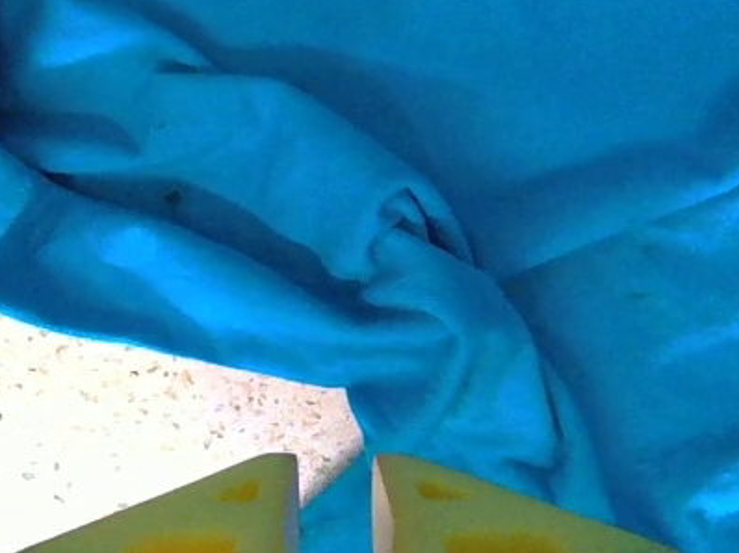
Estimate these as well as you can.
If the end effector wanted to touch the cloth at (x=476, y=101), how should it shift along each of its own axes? The cloth at (x=476, y=101) is 42 mm to the right, 10 mm up and 137 mm forward.
